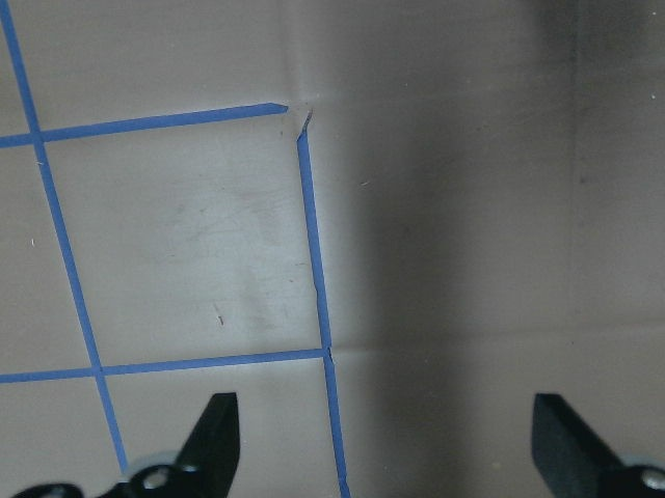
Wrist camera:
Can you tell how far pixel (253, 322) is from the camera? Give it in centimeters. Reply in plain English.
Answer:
Depth: 47.4 centimeters.
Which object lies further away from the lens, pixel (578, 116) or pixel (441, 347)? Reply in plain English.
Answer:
Pixel (441, 347) is further.
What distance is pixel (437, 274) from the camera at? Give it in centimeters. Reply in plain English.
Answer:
Close to 45.5 centimeters.
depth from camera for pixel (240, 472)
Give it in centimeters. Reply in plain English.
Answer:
About 52.1 centimeters from the camera.
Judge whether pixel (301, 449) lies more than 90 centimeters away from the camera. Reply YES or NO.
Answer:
NO
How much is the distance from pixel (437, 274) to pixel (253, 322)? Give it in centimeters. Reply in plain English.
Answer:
18.6 centimeters or so.
